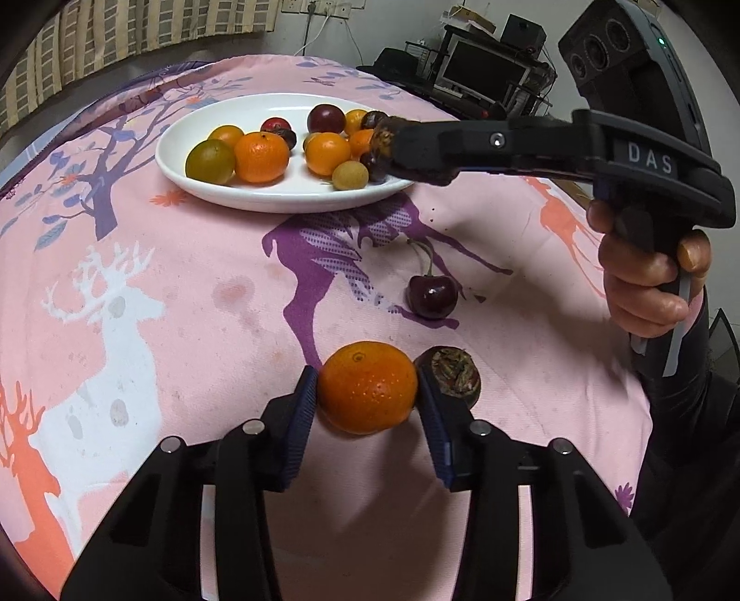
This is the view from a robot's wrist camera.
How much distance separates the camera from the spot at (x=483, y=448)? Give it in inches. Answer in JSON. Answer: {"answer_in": 2.6}
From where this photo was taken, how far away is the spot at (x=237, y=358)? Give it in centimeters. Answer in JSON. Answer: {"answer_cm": 12.9}
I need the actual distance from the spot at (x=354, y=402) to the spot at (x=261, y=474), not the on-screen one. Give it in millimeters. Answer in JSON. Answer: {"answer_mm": 47}
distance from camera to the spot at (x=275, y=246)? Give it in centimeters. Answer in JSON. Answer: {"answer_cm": 17.1}
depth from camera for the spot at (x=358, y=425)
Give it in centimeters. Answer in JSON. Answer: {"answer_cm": 10.4}
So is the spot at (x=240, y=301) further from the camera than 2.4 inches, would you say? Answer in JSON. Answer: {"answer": true}
